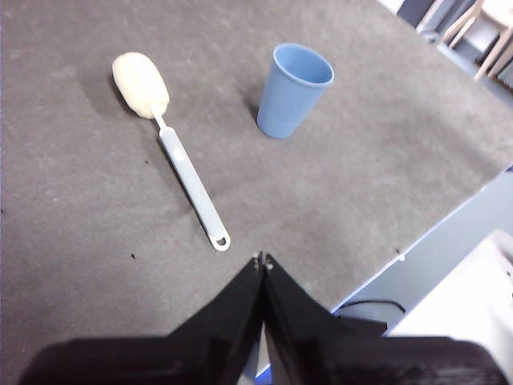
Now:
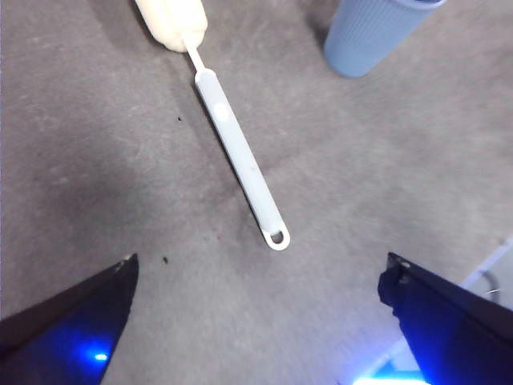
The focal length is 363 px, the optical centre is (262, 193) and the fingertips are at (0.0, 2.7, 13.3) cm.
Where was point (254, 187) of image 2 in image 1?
[203, 205]
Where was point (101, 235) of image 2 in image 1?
[83, 237]
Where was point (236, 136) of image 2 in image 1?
[190, 171]
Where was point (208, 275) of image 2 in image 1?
[167, 267]
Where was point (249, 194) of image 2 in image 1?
[199, 210]
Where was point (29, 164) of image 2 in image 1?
[30, 188]
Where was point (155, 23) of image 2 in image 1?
[131, 96]
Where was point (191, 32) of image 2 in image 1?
[158, 104]
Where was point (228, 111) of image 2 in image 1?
[184, 154]
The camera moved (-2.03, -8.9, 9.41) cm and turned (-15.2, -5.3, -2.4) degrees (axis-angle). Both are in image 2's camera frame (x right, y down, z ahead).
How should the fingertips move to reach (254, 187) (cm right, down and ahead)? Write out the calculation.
In image 1: (203, 205)
Lens distortion: small
Without the rotation = (203, 205) rotated by (15.2, 5.3, 2.4) degrees = (238, 106)
Shift in y = 106 - 187 = -81 px
Pixels from centre = 106 - 193 = -87 px
Depth = (focal length · move down - pixels from centre · move ahead) / shift = (363 · (-8.9) - (-87) · 9.41) / (-81) = (-3230.7 - (-818.67)) / (-81) = -2412.03 / (-81) = 29.8 cm
Right of the camera = (x - centre x) · depth / focal length = (254 - 262) · 29.8 / 363 = -0.7 cm
Down from the camera = (y - centre y) · depth / focal length = (187 - 193) · 29.8 / 363 = -0.5 cm
Offset = (right, down, depth) - fingertips = (-0.7, -0.5, 29.8) - (0.0, 2.7, 13.3) = (-0.7, -3.2, 16.5) cm
Is that point where the fingertips would close? no
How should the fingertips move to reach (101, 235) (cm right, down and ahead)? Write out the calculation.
In image 1: (83, 237)
Lens distortion: small
Without the rotation = (83, 237) rotated by (15.2, 5.3, 2.4) degrees = (123, 134)
Shift in y = 134 - 235 = -101 px
Pixels from centre = 134 - 193 = -59 px
Depth = (focal length · move down - pixels from centre · move ahead) / shift = (363 · (-8.9) - (-59) · 9.41) / (-101) = (-3230.7 - (-555.19)) / (-101) = -2675.51 / (-101) = 26.5 cm
Right of the camera = (x - centre x) · depth / focal length = (101 - 262) · 26.5 / 363 = -11.8 cm
Down from the camera = (y - centre y) · depth / focal length = (235 - 193) · 26.5 / 363 = 3.1 cm
Offset = (right, down, depth) - fingertips = (-11.8, 3.1, 26.5) - (0.0, 2.7, 13.3) = (-11.8, 0.4, 13.2) cm
Is that point where the fingertips would close? no
